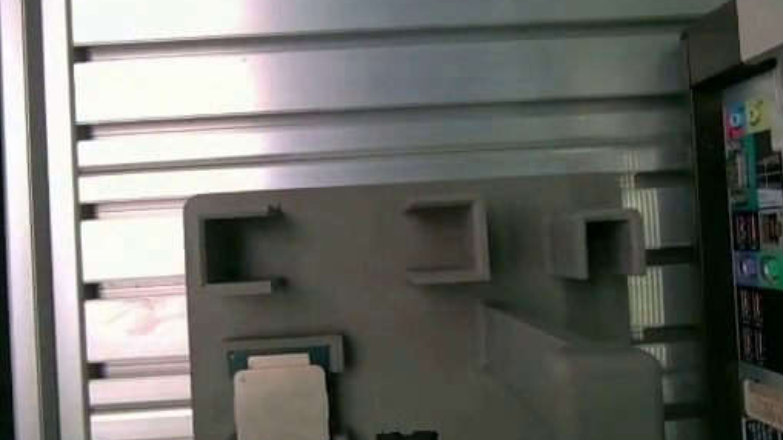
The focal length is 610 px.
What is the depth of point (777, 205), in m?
0.260
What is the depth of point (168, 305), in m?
0.304
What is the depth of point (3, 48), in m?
0.303
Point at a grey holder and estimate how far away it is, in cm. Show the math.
Position in the image: (603, 236)
Edges: (546, 247), (643, 240)
Apparent span = √((643 − 546)² + (247 − 240)²) = 97 px
Actual span ≈ 4.6 cm
Depth = focal length × actual span / apparent span = 610 × 4.6 / 97 = 28.9 cm
